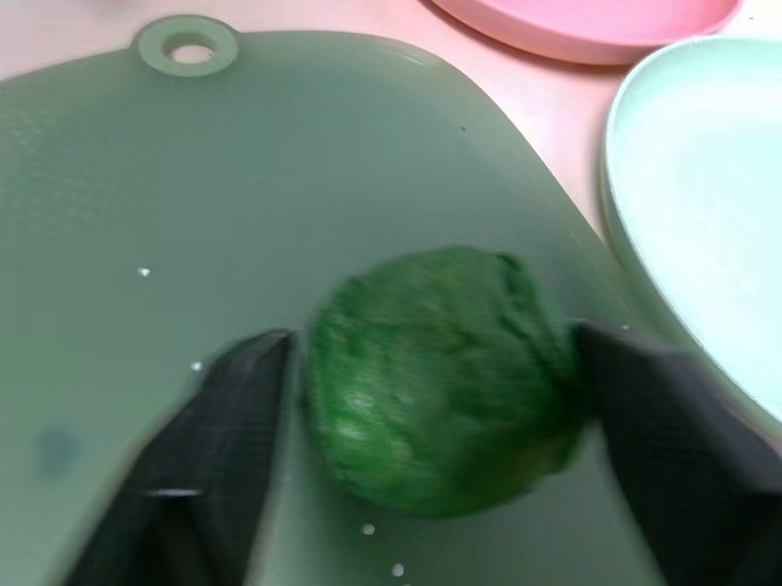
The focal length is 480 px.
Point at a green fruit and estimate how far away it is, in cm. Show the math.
Location: (441, 379)
Edges: (405, 256), (474, 513)
Size in the image = √((474 - 405)² + (513 - 256)²) = 266 px
Real size ≈ 5.4 cm
Depth = focal length × real size / size in the image = 480 × 5.4 / 266 = 9.7 cm
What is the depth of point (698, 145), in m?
0.20
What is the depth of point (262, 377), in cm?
8.2
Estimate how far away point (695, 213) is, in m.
0.19
